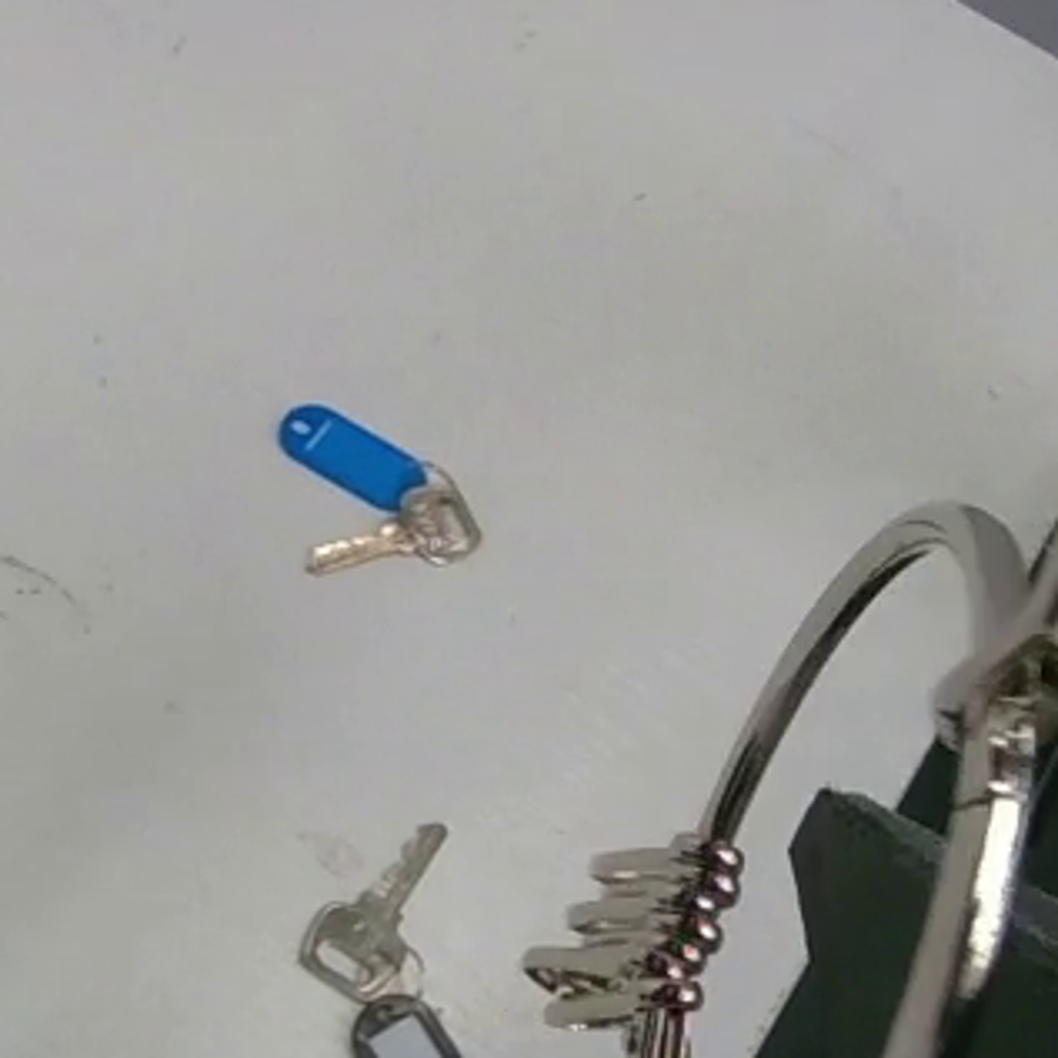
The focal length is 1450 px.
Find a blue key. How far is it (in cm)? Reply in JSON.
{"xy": [328, 442], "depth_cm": 43.6}
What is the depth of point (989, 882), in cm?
10.1
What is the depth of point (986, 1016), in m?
0.103
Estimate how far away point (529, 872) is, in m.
0.379
